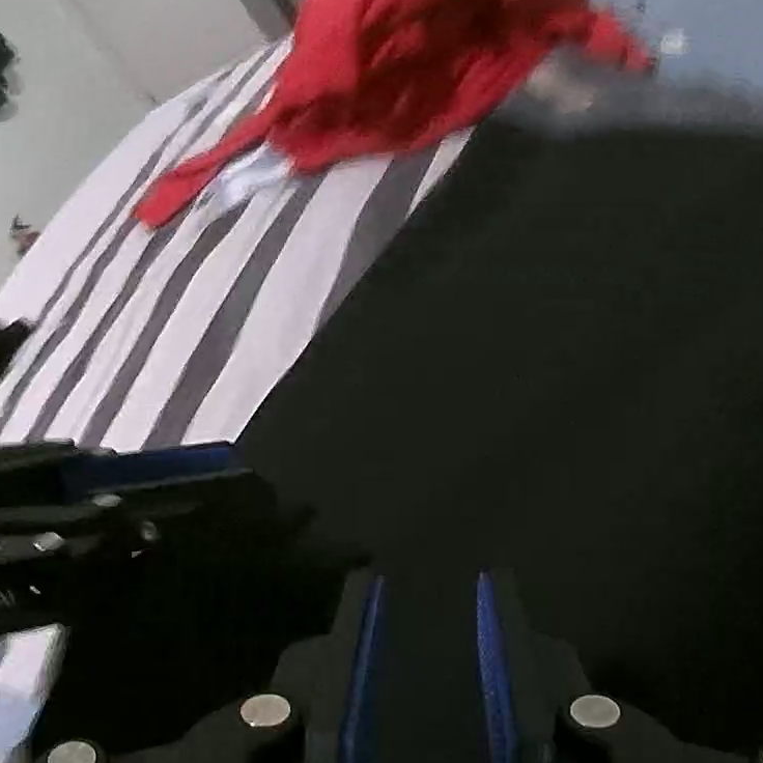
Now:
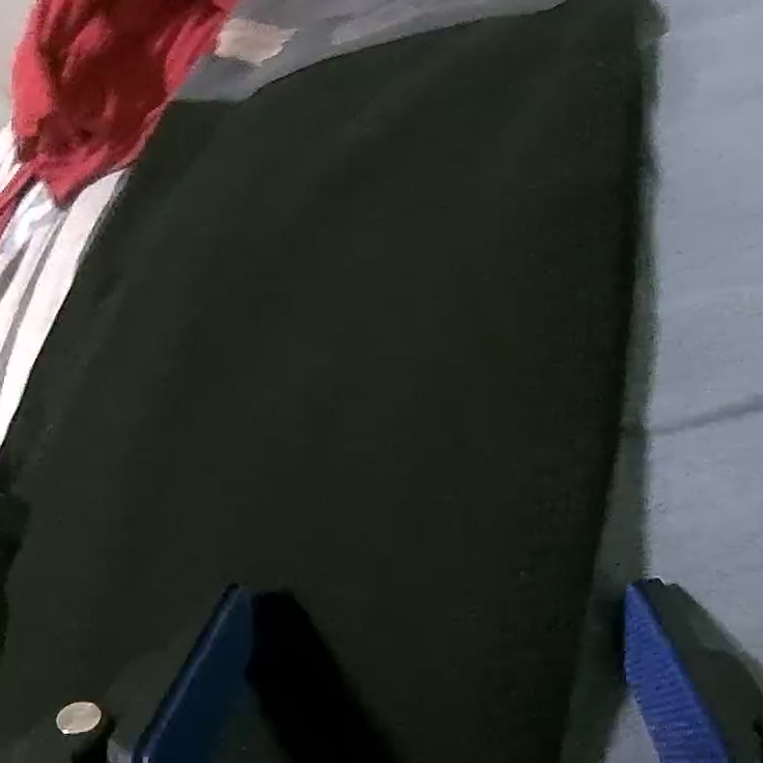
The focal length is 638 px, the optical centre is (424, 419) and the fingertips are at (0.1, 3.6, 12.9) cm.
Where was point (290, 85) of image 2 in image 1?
[605, 141]
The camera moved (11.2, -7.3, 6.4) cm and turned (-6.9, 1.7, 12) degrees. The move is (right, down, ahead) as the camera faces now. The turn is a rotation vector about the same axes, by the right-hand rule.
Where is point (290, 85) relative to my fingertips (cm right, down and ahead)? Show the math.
In image 1: (605, 141)
Lens distortion: too large to triangulate
Depth by eye ≈ 23.1 cm
Right of the camera ≈ -5.5 cm
Down from the camera ≈ -13.7 cm
Offset = (right, down, depth) − fingertips = (-5.5, -13.7, 23.1) − (0.1, 3.6, 12.9) = (-5.6, -17.3, 10.2) cm
Between the fingers? no
